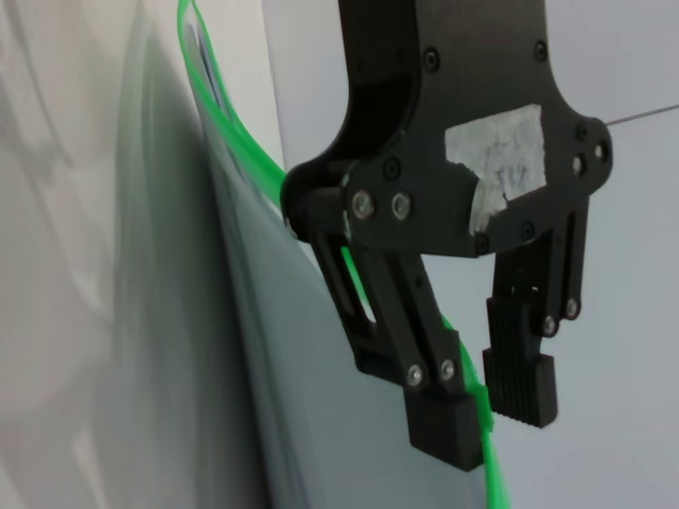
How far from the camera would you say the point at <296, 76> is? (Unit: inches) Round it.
24
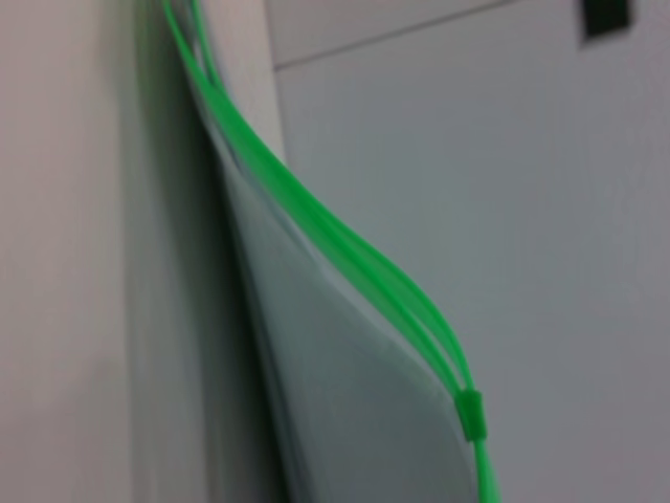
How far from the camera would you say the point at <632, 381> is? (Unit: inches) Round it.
15
